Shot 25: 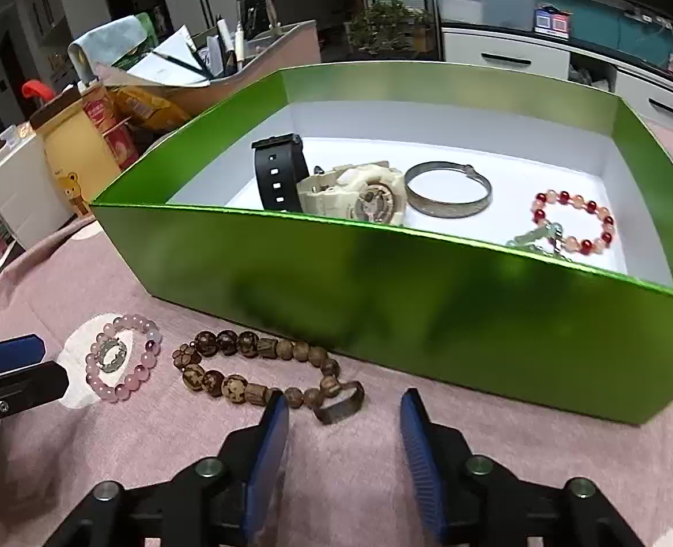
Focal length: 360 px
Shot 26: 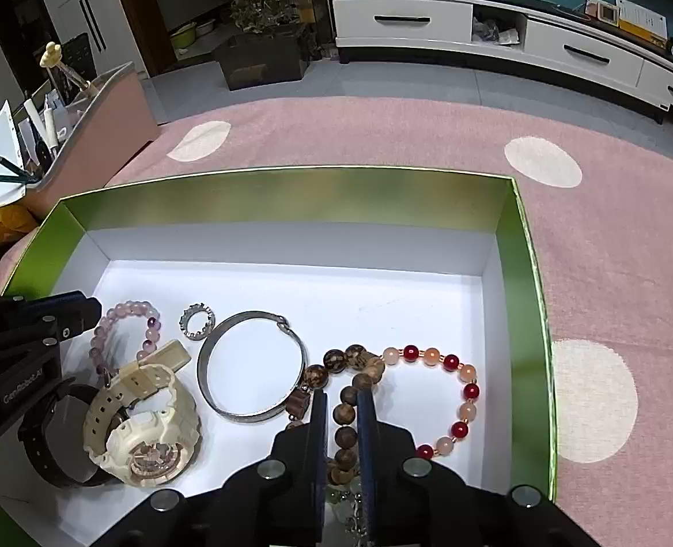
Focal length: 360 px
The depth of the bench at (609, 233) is 0.20 metres.
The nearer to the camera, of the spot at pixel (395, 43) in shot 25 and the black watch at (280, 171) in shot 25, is the black watch at (280, 171) in shot 25.
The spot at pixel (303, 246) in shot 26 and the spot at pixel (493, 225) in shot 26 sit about 0.10 metres from each other.
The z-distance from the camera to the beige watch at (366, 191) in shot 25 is 0.17 metres.
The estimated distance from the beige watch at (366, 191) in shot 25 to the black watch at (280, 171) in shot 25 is 0.04 metres.
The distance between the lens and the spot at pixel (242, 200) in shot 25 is 0.26 metres.
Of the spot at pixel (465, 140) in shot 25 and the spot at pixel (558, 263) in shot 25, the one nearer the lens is the spot at pixel (558, 263) in shot 25.
